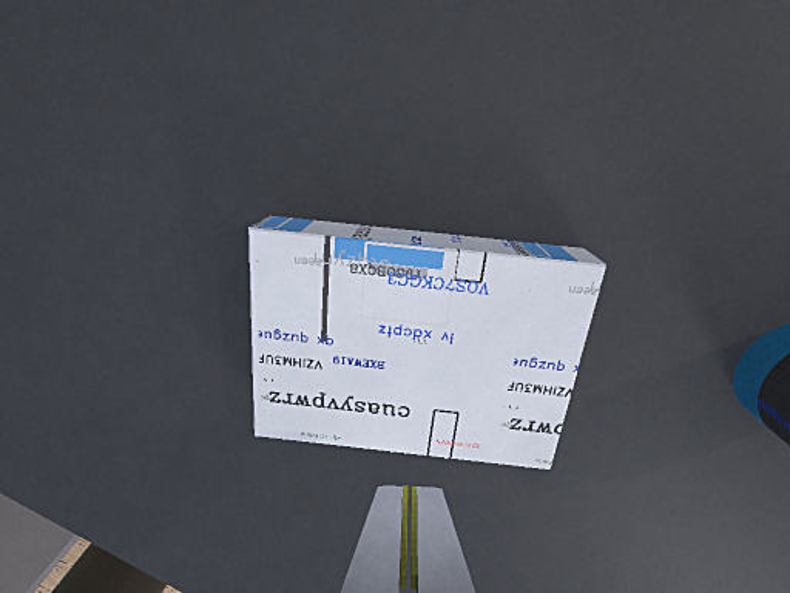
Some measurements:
Query: Estimate the left/right move needed to align the gripper with the point at (514, 210).
Result: right: 4.0 cm
Query: Estimate the left/right move needed to align the gripper with the point at (170, 70).
Result: left: 9.1 cm
Query: Estimate the left/right move needed to align the gripper with the box at pixel (417, 338).
Result: right: 0.2 cm
Query: Estimate the left/right move needed to align the gripper with the point at (695, 328).
Result: right: 12.1 cm
Query: fingertips to the box at pixel (417, 338), forward component along the approach axis only?
Result: 4.8 cm
Query: The point at (514, 210): still ahead of the fingertips after they advance 20 cm in the direction they face?
Result: no
